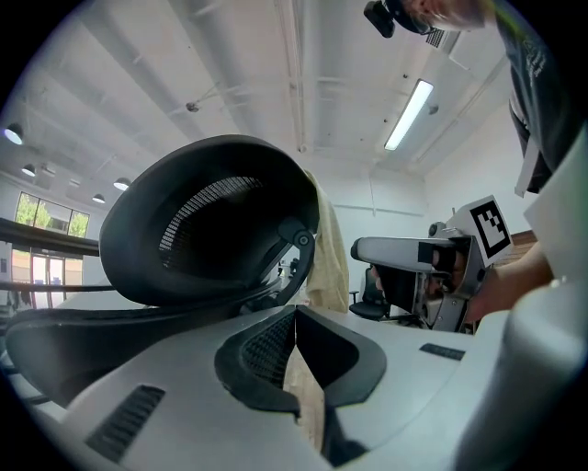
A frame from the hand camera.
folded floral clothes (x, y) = not in frame
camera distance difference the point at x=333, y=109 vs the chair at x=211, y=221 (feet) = 5.4
